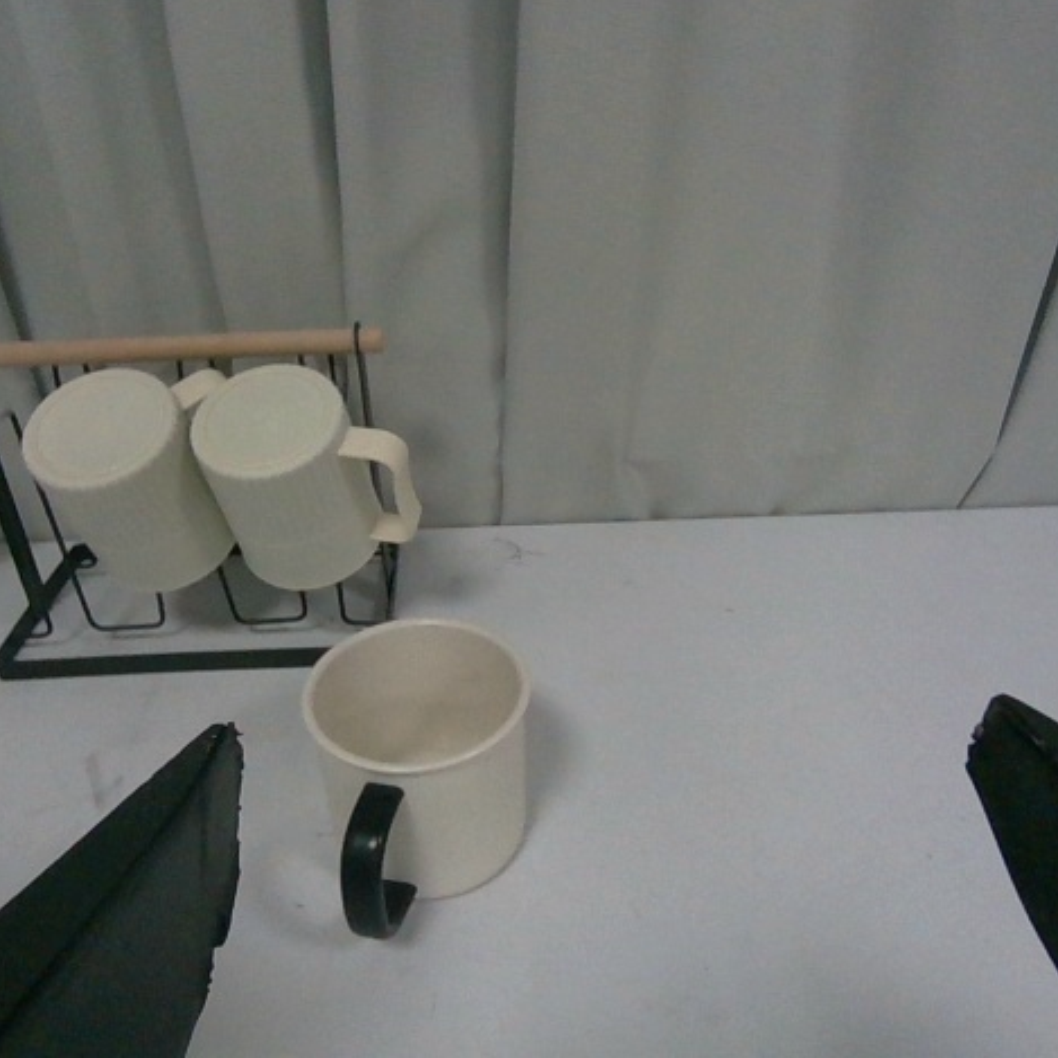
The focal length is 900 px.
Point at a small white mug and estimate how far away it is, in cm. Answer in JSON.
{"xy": [107, 450], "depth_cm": 41.8}
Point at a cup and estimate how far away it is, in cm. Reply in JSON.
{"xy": [413, 707], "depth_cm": 43.0}
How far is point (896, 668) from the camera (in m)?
0.501
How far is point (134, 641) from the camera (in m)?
0.528
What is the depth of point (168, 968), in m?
0.084
